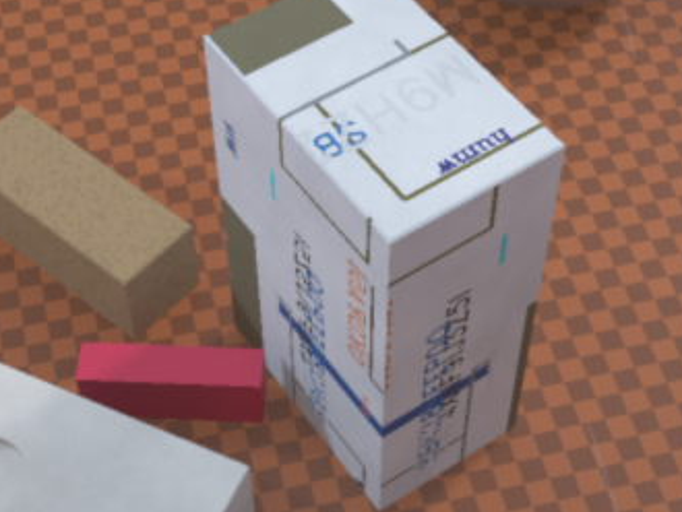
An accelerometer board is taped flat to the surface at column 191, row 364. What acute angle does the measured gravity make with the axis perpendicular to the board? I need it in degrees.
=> Approximately 0°.
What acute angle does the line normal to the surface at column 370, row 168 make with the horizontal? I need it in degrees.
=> Approximately 90°.
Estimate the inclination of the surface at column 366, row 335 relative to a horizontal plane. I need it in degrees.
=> Approximately 90°.
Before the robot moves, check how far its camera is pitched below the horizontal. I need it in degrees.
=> Approximately 53°.
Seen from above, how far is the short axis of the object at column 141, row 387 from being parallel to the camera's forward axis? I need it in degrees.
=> Approximately 3°.
